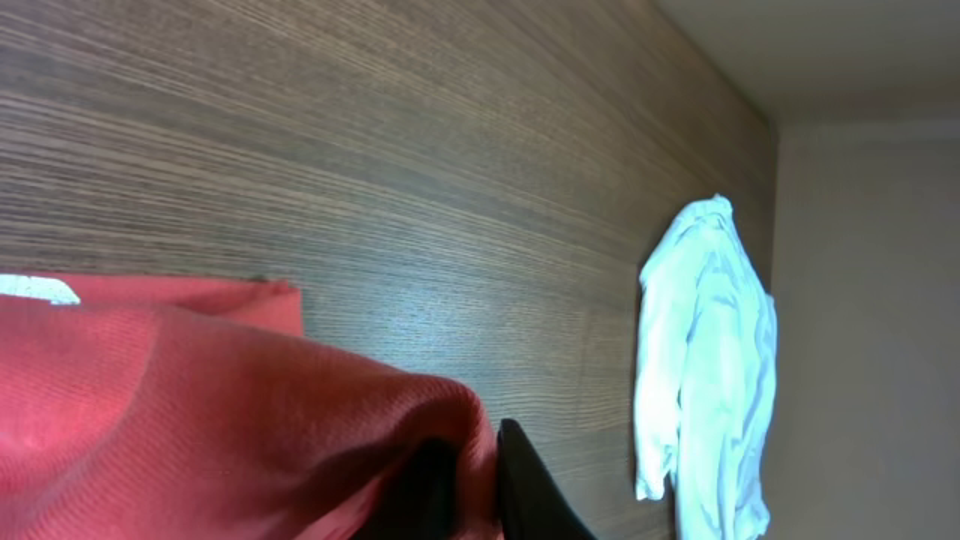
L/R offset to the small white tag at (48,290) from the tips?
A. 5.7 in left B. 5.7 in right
A. 5.7 in left

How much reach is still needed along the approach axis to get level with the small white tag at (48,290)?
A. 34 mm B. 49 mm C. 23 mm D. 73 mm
D. 73 mm

